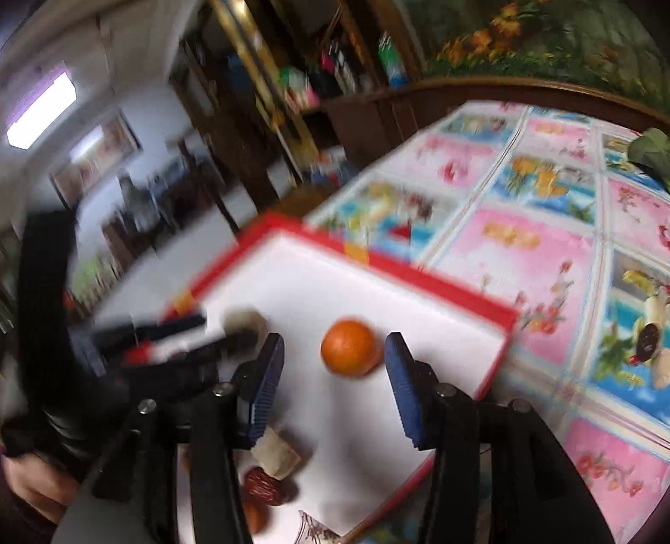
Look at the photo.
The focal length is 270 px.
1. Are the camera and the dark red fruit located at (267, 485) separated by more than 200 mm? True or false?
False.
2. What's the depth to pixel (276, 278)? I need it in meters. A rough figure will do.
0.25 m.
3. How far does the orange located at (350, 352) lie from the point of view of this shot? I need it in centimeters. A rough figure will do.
13 cm.
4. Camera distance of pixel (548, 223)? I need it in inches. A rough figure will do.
7 in.
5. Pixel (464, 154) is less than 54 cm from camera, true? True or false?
True.
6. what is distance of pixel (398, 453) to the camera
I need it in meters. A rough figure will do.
0.11 m.
